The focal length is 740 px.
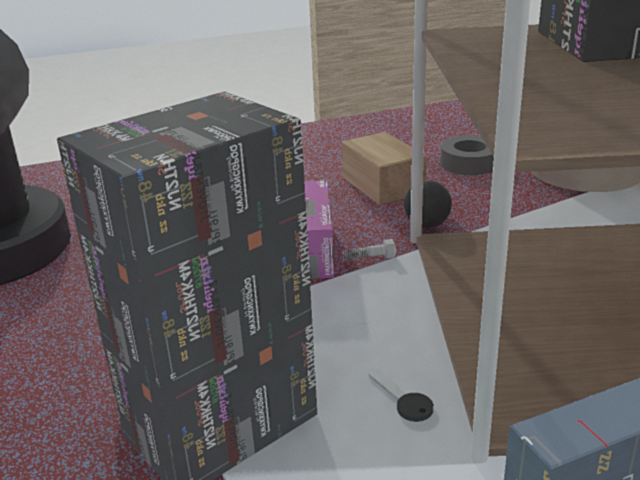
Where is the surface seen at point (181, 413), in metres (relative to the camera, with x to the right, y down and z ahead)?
(-0.066, 0.082, 0.350)

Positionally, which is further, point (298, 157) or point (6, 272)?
point (6, 272)

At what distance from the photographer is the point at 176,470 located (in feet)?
1.185

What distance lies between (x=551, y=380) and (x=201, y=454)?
0.206 metres

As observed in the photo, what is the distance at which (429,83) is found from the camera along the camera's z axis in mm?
2125

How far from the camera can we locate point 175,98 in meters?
3.645

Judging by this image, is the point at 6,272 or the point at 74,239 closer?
the point at 6,272

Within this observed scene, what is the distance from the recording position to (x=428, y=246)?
0.576 metres

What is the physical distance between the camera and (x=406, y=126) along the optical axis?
0.834 m

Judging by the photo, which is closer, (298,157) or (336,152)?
(298,157)

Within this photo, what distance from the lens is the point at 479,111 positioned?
1.190ft

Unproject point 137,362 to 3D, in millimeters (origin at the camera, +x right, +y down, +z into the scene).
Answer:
(-86, 58, 349)

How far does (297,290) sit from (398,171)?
0.302m

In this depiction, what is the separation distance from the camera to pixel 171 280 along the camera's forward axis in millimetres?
319

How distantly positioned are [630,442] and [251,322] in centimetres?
17.6

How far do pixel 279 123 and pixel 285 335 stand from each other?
0.369 feet

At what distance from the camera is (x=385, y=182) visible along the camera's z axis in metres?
0.651
